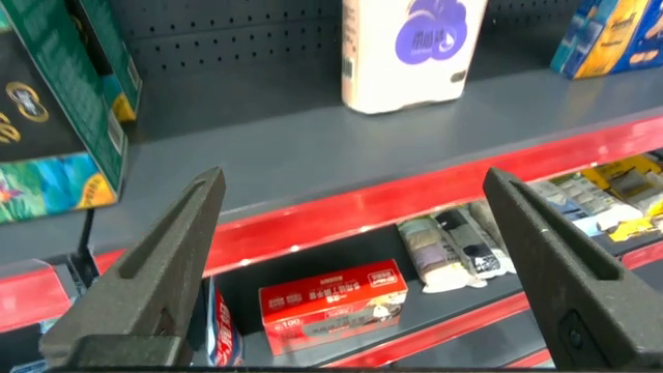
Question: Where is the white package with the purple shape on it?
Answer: It is standing on the upper dark grey shelf.

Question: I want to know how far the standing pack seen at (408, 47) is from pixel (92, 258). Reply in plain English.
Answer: 35 cm

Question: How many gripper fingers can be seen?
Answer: Two

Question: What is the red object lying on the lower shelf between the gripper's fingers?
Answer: A red box

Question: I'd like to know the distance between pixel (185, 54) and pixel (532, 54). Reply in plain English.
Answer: Around 52 cm.

